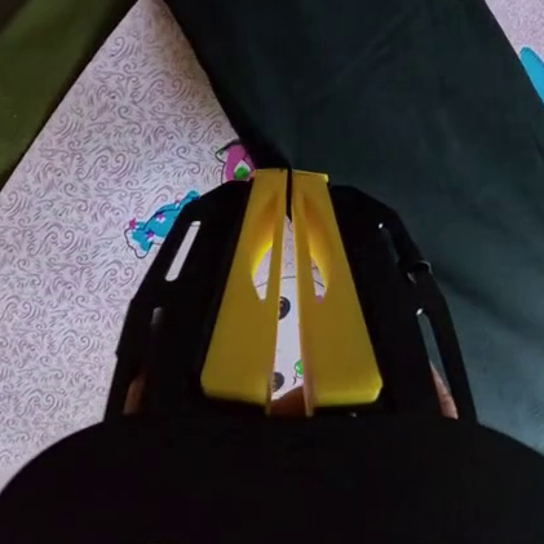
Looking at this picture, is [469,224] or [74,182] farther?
[469,224]

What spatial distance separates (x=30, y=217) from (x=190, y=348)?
198 millimetres

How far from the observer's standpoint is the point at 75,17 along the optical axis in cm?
17.4

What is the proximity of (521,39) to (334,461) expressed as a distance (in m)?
0.420

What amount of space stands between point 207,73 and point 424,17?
0.588ft

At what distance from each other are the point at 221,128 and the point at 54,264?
5.60 inches

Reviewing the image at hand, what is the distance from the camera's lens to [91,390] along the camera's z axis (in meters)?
0.247

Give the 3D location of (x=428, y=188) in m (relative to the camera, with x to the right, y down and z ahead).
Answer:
(0.121, -0.060, 0.259)

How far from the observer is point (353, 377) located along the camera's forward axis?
6.8 centimetres

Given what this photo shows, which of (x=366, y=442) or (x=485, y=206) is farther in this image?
(x=485, y=206)

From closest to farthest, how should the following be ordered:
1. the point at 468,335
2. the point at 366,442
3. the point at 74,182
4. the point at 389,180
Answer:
the point at 366,442, the point at 74,182, the point at 389,180, the point at 468,335

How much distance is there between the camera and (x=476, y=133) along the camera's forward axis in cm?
25.9

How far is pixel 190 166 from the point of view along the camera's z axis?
0.223 m

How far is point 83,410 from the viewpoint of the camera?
0.813 feet

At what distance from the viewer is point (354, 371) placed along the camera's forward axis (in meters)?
0.069

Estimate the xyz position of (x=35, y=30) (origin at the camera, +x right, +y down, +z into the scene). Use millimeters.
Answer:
(-159, -144, 171)

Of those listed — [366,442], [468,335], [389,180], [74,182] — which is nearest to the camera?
[366,442]

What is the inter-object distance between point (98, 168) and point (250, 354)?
189 mm

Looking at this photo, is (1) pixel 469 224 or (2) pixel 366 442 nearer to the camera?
(2) pixel 366 442

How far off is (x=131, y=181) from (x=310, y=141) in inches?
4.74

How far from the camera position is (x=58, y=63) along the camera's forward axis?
0.181m

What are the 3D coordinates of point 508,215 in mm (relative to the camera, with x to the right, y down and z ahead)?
(218, -41, 291)

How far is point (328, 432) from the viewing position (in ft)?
0.182
